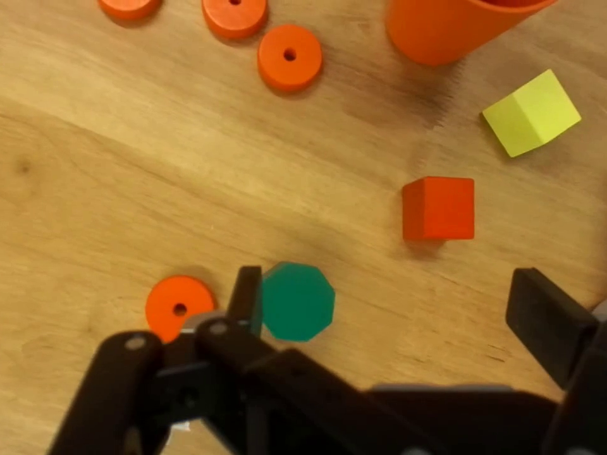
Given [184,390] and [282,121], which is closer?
[184,390]

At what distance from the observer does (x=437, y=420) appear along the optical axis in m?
0.087

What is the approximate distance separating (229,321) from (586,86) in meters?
0.291

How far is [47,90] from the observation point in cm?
25.2

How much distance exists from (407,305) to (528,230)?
3.52 inches

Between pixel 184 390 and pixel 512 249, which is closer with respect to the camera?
pixel 184 390

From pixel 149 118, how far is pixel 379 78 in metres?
0.136

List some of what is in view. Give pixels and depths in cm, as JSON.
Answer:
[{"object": "table", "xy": [80, 177], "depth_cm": 25.1}, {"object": "green block", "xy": [299, 303], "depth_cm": 22.4}, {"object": "red block", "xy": [446, 209], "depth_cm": 24.4}]

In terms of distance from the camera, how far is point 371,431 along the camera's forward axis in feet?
0.243

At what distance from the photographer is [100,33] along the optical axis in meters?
0.257

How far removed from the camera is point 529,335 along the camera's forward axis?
5.78 inches

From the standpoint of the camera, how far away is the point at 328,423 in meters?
0.078

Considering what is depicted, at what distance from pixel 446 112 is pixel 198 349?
22.8 centimetres

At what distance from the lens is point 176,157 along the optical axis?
0.259 metres

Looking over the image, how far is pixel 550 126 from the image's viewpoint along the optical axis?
0.261 metres

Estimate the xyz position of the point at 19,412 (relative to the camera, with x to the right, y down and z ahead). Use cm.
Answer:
(-14.8, 9.7, 24.1)

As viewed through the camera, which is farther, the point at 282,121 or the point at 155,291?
the point at 282,121

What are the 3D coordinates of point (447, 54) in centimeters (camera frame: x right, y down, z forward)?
(8.0, -9.7, 26.1)
